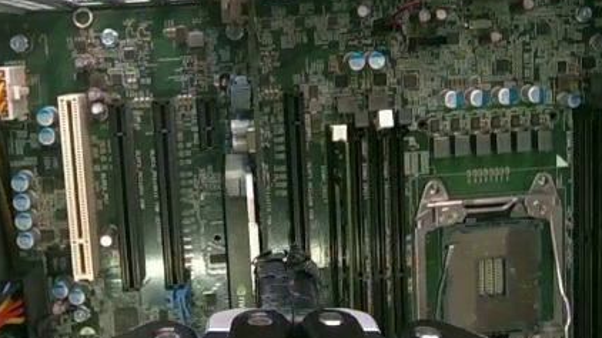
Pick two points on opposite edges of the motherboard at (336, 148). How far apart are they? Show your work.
True size ≈ 27.9 cm
Endpoints: (8, 147), (583, 149)
Size in pixels = √((583 - 8)² + (149 - 147)²) = 575 px
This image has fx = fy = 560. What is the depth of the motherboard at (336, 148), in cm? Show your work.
Depth = focal length × true size / size in pixels = 560 × 27.9 / 575 = 27.2 cm
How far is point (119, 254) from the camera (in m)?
0.27
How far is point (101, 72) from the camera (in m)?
0.26
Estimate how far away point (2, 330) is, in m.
0.24
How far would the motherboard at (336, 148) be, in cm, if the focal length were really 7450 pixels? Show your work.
Depth = focal length × true size / size in pixels = 7450 × 27.9 / 575 = 361.5 cm
